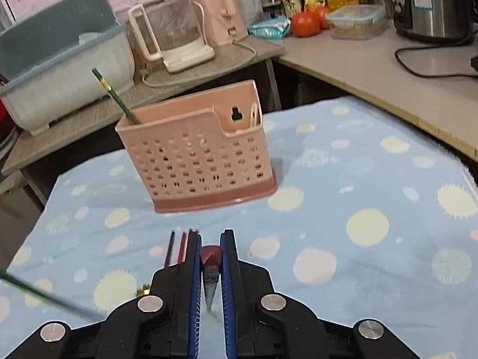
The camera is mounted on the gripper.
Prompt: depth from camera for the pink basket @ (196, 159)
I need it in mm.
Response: Roughly 406 millimetres.

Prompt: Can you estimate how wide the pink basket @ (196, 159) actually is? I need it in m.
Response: Just about 0.181 metres.

